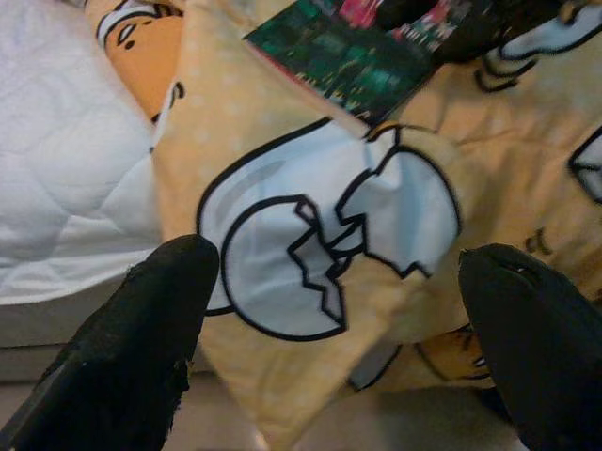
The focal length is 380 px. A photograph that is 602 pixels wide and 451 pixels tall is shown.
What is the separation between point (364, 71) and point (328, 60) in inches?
1.20

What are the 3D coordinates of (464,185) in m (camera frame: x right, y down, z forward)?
(0.124, -0.032, 0.293)

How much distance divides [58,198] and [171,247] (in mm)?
375

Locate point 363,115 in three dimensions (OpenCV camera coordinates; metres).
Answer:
(0.045, -0.084, 0.287)

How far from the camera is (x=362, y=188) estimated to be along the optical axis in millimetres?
275

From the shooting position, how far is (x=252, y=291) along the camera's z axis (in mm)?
298

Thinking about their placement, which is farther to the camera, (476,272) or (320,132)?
(320,132)

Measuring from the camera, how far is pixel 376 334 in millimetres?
308

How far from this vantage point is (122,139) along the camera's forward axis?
1.226 ft

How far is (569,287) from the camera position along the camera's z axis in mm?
73

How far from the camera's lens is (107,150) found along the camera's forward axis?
0.375 metres

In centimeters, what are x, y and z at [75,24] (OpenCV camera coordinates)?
(-29.7, -26.5, 49.5)

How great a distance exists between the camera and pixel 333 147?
27.6 cm

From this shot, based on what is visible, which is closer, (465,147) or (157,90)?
(465,147)

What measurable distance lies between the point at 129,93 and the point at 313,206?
0.254 metres

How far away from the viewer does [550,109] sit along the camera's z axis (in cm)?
29.4

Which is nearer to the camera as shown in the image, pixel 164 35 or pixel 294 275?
pixel 294 275

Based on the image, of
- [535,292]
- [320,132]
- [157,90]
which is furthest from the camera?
[157,90]

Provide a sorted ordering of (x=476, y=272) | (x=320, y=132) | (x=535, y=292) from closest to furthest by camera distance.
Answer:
1. (x=535, y=292)
2. (x=476, y=272)
3. (x=320, y=132)

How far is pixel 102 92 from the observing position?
1.327 feet

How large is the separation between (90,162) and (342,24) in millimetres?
273

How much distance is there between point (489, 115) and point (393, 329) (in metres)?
0.195

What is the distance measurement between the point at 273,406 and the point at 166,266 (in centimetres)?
29.8
